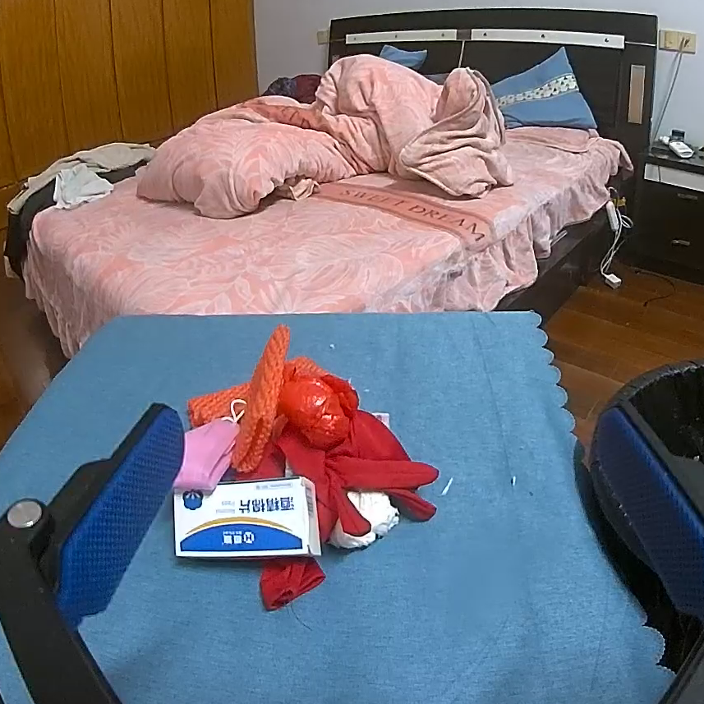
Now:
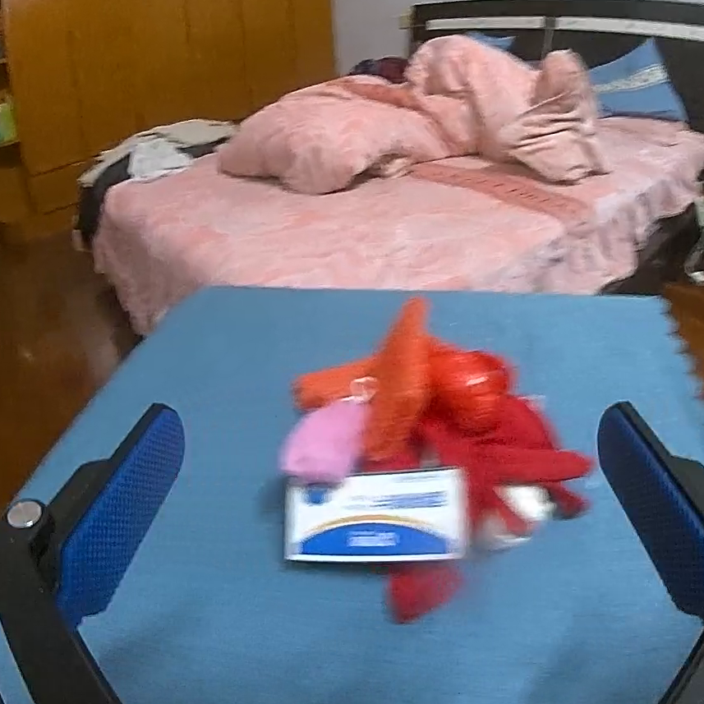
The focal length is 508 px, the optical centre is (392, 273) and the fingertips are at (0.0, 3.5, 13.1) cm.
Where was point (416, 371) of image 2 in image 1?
[271, 395]
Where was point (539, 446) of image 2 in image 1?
[386, 458]
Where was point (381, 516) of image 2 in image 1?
[244, 518]
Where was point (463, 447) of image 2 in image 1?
[314, 459]
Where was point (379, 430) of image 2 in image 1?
[243, 445]
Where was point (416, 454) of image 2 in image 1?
[278, 466]
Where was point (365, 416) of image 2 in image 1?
[235, 434]
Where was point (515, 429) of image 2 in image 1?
[363, 443]
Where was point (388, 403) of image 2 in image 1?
[250, 423]
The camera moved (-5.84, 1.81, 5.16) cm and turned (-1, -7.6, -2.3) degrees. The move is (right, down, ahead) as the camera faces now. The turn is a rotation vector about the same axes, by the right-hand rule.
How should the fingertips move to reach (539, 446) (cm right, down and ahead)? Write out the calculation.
Match in image 1: (386, 458)
Lens distortion: too large to triangulate
Depth by eye ≈ 31.4 cm
Right of the camera ≈ 9.8 cm
Down from the camera ≈ 11.5 cm
Offset = (right, down, depth) − fingertips = (9.8, 11.5, 31.4) − (0.0, 3.5, 13.1) = (9.8, 8.0, 18.3) cm
Between the fingers? no
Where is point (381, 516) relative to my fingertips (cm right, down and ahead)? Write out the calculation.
Match in image 1: (244, 518)
Lens distortion: too large to triangulate
Depth by eye ≈ 26.6 cm
Right of the camera ≈ -0.6 cm
Down from the camera ≈ 13.9 cm
Offset = (right, down, depth) − fingertips = (-0.6, 13.9, 26.6) − (0.0, 3.5, 13.1) = (-0.6, 10.4, 13.5) cm
Between the fingers? no
